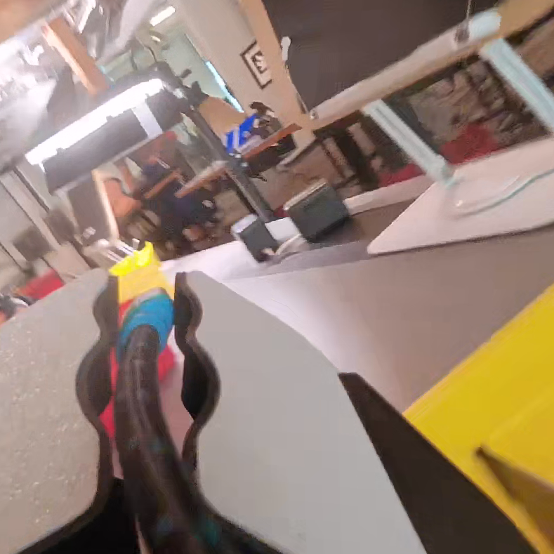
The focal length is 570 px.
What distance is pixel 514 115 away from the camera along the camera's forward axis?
3256 mm

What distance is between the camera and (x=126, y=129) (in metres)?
1.014

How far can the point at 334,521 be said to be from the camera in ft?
0.237

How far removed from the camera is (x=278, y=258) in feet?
2.895

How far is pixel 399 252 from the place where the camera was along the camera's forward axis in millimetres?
637

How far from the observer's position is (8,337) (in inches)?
3.68

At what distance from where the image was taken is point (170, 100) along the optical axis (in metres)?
1.077
